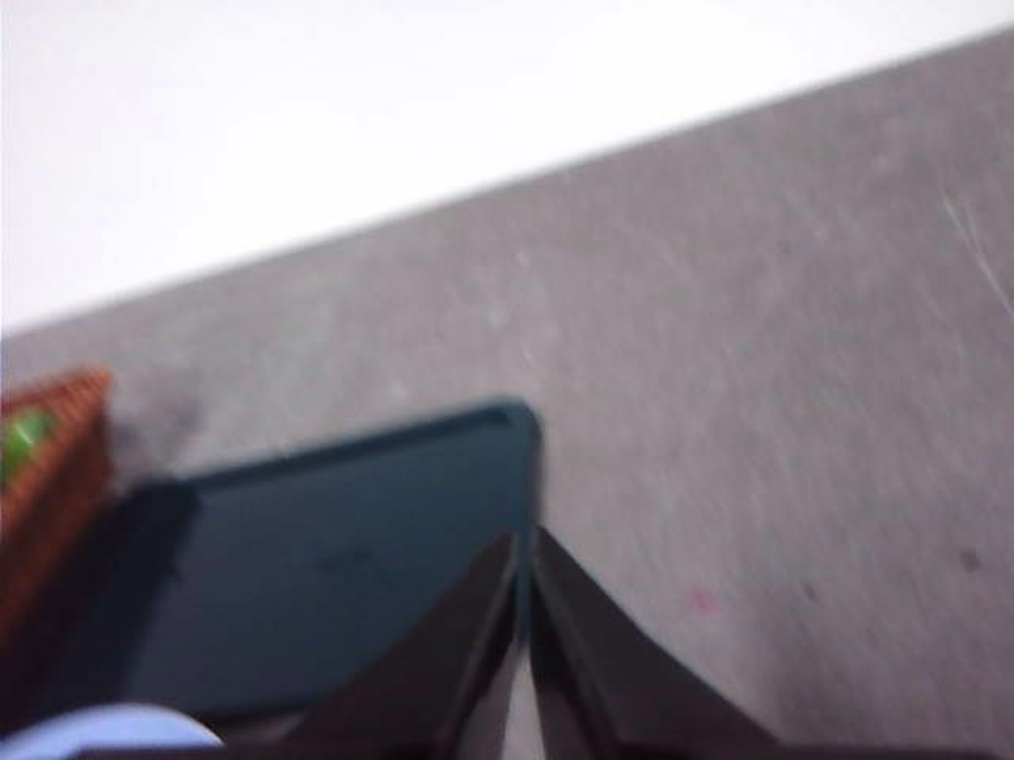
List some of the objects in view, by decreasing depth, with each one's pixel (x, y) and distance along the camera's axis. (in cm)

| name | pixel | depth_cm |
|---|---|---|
| green fruit | [22, 434] | 39.6 |
| brown wicker basket | [54, 496] | 38.2 |
| white plate | [62, 737] | 26.0 |

